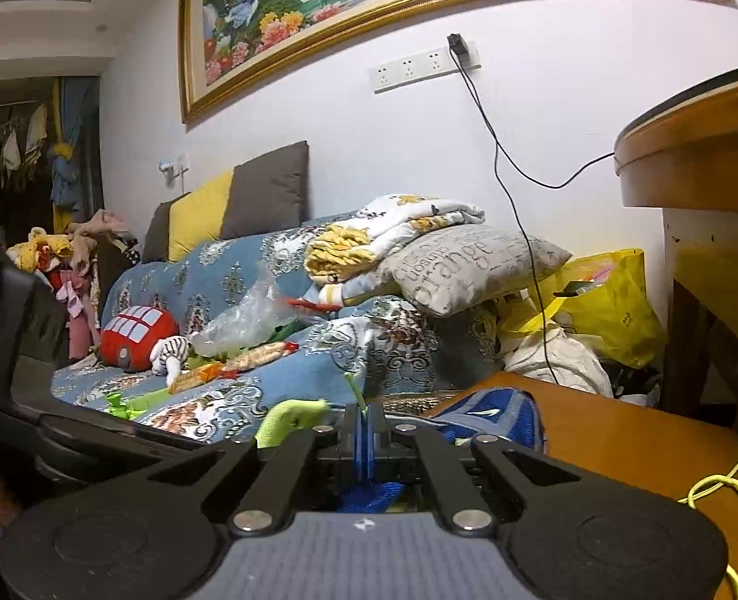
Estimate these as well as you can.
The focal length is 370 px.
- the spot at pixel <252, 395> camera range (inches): 14.3
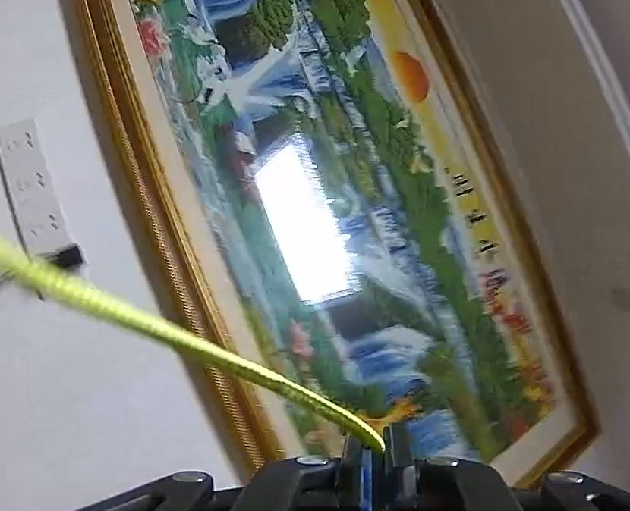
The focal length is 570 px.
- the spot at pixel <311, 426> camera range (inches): 44.2
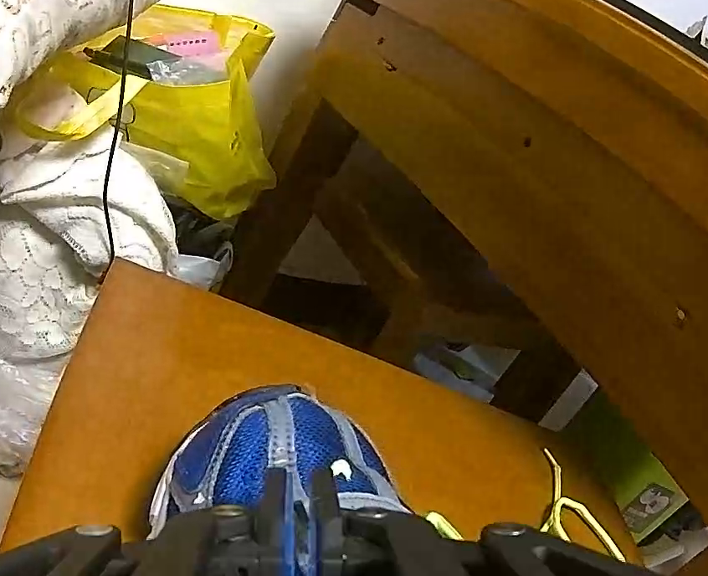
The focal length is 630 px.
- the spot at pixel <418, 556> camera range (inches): 3.3
